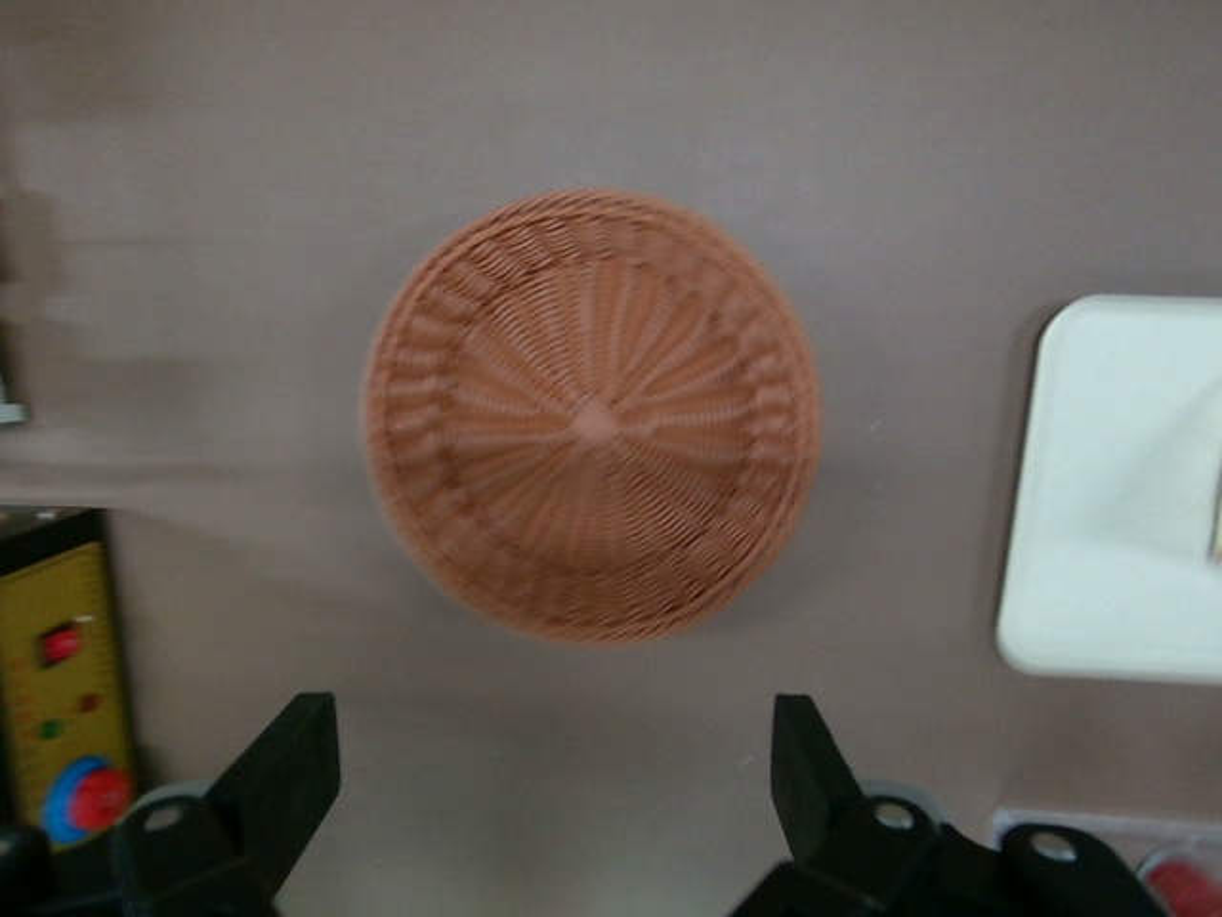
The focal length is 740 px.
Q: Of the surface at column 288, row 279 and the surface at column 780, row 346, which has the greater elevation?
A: The surface at column 780, row 346.
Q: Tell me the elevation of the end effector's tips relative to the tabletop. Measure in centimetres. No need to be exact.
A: 37 centimetres.
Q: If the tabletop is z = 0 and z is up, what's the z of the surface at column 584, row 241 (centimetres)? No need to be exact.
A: 3 centimetres.
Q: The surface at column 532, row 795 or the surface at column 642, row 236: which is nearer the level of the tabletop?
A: The surface at column 532, row 795.
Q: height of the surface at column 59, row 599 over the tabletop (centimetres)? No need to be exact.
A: 6 centimetres.
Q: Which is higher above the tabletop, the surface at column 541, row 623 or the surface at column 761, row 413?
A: The surface at column 541, row 623.
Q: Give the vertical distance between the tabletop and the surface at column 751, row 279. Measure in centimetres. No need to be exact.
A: 5 centimetres.
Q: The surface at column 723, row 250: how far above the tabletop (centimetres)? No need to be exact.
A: 5 centimetres.
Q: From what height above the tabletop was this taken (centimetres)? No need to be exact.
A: 52 centimetres.
